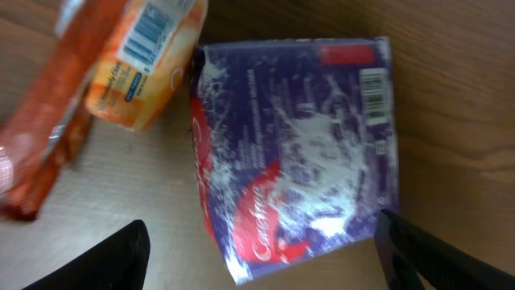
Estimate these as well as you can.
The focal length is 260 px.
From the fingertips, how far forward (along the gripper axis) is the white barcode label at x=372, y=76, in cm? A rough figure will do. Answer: 8 centimeters
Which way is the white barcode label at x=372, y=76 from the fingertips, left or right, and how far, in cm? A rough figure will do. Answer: right 7 centimeters
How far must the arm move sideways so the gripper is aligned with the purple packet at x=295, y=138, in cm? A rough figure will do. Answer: right 2 centimeters
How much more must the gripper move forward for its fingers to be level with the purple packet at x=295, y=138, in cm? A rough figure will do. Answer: 5 centimeters
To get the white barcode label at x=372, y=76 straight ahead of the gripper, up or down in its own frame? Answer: up
